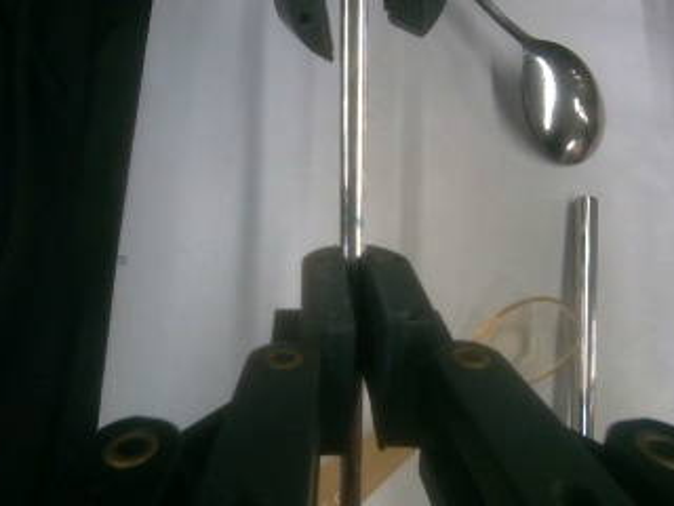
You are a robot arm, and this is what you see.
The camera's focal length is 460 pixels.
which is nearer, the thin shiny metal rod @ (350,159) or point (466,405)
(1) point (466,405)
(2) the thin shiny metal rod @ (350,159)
1
